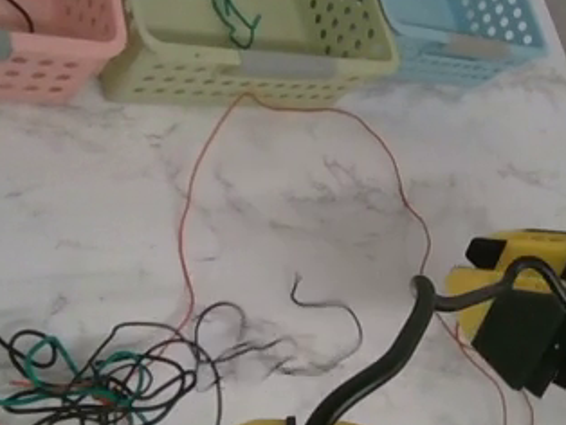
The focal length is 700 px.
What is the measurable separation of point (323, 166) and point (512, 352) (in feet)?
0.811

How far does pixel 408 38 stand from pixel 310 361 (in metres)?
0.257

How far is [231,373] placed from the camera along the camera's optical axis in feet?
1.474

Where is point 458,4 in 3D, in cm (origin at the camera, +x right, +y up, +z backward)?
(18.1, 21.3, -72.9)

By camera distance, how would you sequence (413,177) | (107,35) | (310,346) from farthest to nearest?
(413,177)
(310,346)
(107,35)

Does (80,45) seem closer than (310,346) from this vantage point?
Yes

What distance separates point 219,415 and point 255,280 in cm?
9.7

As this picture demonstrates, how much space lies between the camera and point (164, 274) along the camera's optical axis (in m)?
0.452

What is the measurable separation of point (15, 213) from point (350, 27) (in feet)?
0.965

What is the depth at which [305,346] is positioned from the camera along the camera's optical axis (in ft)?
1.598

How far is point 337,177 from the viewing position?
1.855ft

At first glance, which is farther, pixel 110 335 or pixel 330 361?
pixel 330 361

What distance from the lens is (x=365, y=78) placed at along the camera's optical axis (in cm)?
52.4

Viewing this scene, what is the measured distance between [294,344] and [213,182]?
4.99 inches

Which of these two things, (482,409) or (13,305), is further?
(482,409)

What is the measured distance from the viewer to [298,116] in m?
0.568

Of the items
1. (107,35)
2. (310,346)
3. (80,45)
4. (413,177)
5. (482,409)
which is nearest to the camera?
(80,45)

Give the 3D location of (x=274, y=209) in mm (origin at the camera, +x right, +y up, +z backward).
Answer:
(-6, 1, -519)

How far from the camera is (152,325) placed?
43.4cm

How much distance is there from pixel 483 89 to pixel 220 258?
38.2 centimetres

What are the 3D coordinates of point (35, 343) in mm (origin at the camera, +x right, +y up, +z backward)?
(-139, -74, -393)

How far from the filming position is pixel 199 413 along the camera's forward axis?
0.427 metres

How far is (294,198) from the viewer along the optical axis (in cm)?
53.3
